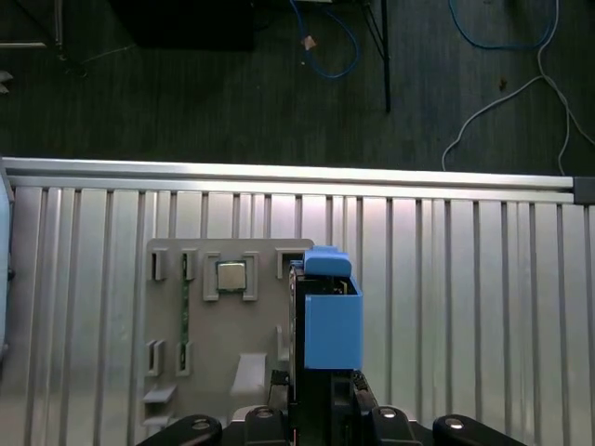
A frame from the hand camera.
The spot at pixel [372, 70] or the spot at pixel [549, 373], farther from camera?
the spot at pixel [372, 70]

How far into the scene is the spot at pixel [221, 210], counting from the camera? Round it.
~0.46 m

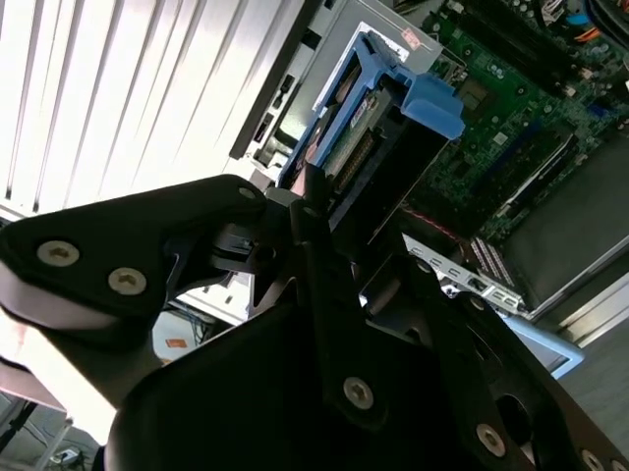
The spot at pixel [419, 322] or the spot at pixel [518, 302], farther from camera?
the spot at pixel [518, 302]

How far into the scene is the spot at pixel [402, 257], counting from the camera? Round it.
~0.12 m

